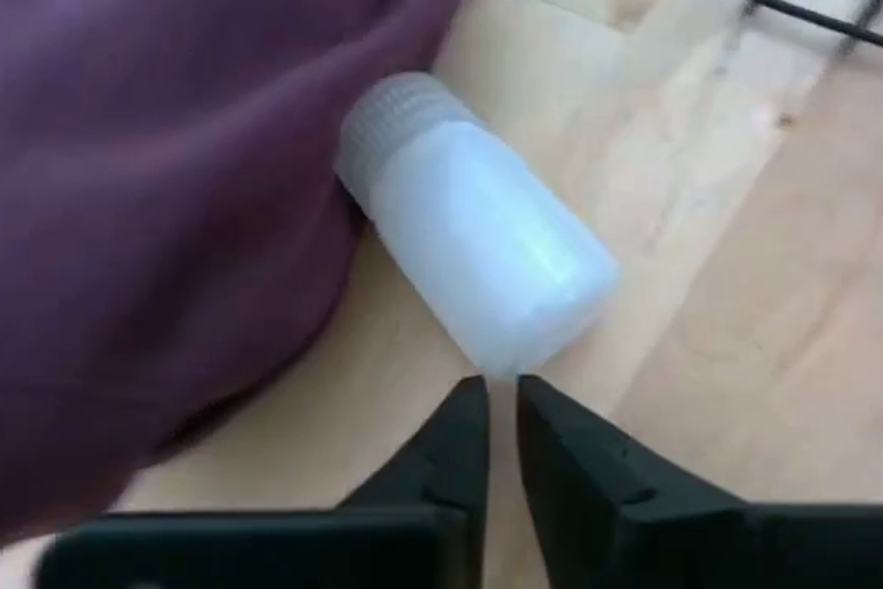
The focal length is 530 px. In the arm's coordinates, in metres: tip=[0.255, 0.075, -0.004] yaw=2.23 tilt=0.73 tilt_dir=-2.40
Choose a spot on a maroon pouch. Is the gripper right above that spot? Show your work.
Maroon pouch: at (123, 215)
Going straight down, the gripper lands at: (501, 399)
Offset right in the image ≈ -0.052 m
Offset up in the image ≈ 0.015 m
Image right, in the arm's axes = (cos(yaw), sin(yaw)) = (cos(2.23), sin(2.23)) = (-0.612, 0.790)
Image up, in the arm's axes = (-sin(yaw), cos(yaw)) = (-0.790, -0.612)
Move = offset right × image right + offset up × image up = -0.052 × (-0.612, 0.790) + 0.015 × (-0.790, -0.612) = (0.020, -0.050) m
New position = tip + move = (0.255, 0.075) + (0.020, -0.050) = (0.275, 0.025) m
Distance to move = √(0.020² + (-0.050)²) = 0.054 m
Lined up (within 0.02 m)? 0.054 ≥ 0.02, so no
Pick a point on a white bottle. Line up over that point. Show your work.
White bottle: at (473, 246)
Going straight down, the gripper lands at: (501, 399)
Offset right in the image ≈ -0.005 m
Offset up in the image ≈ 0.026 m
Image right, in the arm's axes = (cos(yaw), sin(yaw)) = (cos(2.23), sin(2.23)) = (-0.612, 0.790)
Image up, in the arm's axes = (-sin(yaw), cos(yaw)) = (-0.790, -0.612)
Move = offset right × image right + offset up × image up = -0.005 × (-0.612, 0.790) + 0.026 × (-0.790, -0.612) = (-0.017, -0.020) m
New position = tip + move = (0.255, 0.075) + (-0.017, -0.020) = (0.238, 0.055) m
Distance to move = √((-0.017)² + (-0.020)²) = 0.026 m
Lined up to begin with (within 0.02 m)? 0.026 ≥ 0.02, so no
